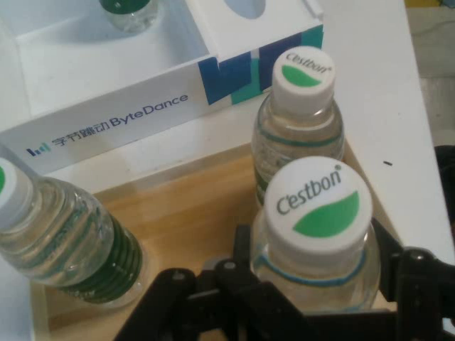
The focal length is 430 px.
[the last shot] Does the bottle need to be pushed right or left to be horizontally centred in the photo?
Left
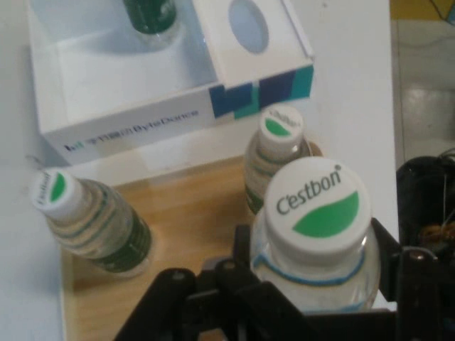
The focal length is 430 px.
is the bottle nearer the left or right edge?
Left
